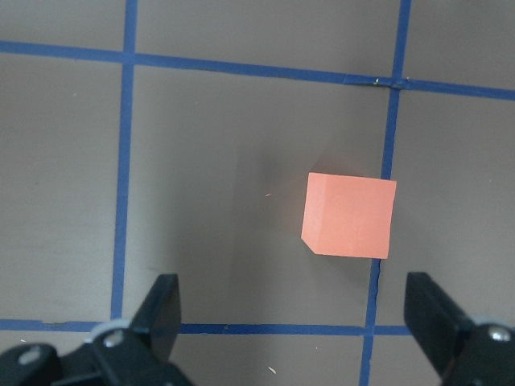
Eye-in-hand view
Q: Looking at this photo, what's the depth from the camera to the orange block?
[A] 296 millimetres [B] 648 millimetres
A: [A]
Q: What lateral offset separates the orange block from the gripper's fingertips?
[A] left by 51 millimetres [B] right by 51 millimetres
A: [B]
